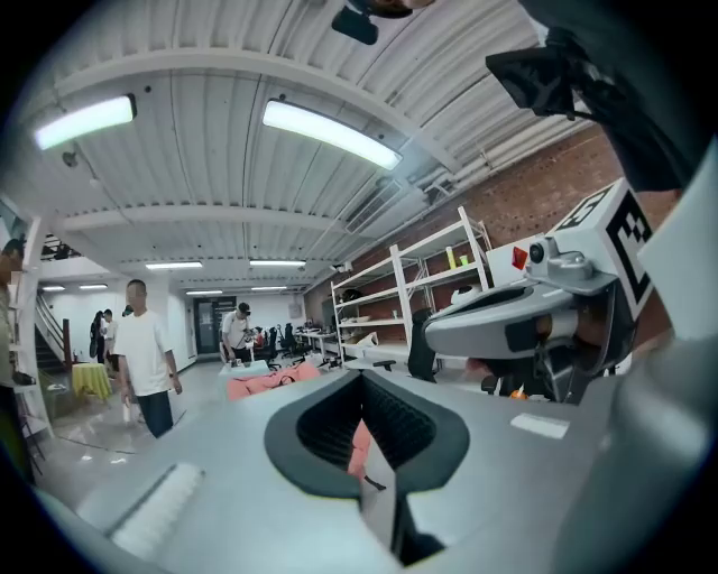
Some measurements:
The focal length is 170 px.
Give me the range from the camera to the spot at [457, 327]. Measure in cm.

9 cm

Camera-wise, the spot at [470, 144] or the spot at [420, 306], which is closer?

The spot at [470, 144]

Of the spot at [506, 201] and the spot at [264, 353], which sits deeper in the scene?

The spot at [264, 353]

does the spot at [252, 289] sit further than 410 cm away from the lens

Yes

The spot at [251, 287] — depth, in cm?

521 cm

